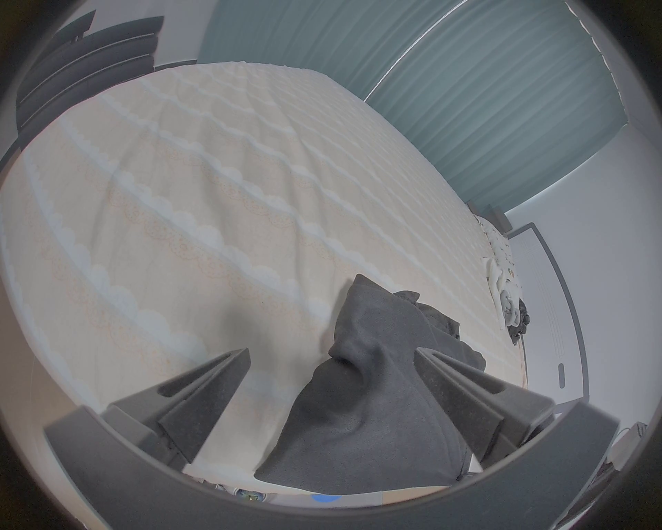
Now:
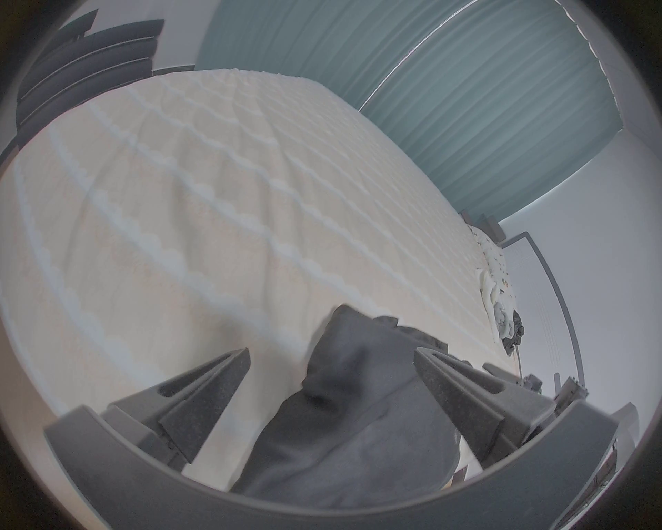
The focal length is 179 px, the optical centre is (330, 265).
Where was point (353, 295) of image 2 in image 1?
[373, 272]
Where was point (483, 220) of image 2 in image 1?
[490, 210]
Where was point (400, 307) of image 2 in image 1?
[414, 286]
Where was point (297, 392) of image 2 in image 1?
[328, 360]
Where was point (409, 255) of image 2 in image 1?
[420, 239]
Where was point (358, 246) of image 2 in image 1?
[374, 228]
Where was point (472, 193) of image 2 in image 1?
[477, 183]
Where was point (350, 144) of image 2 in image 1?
[360, 134]
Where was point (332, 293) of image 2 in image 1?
[354, 269]
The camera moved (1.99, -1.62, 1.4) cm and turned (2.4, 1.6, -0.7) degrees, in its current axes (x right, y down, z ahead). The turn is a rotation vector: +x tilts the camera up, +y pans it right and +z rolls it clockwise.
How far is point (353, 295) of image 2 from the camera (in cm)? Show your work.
Same point in image 1: (373, 272)
Lens distortion: small
Without the rotation = (373, 272) rotated by (-2.4, -1.6, 0.7) degrees = (368, 280)
Parallax in x = 368 - 353 = 15 px
Pixels from centre = 368 - 330 = 38 px
Depth = (focal length × move right - pixels from centre × move ahead) / parallax = (179 × 1.99 - 38 × 1.4) / 15 = (356.21 - 53.2) / 15 = 303.01 / 15 = 20.2 cm
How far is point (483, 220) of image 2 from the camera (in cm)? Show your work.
Same point in image 1: (490, 210)
Lens distortion: too large to triangulate
Depth ≈ 147.4 cm
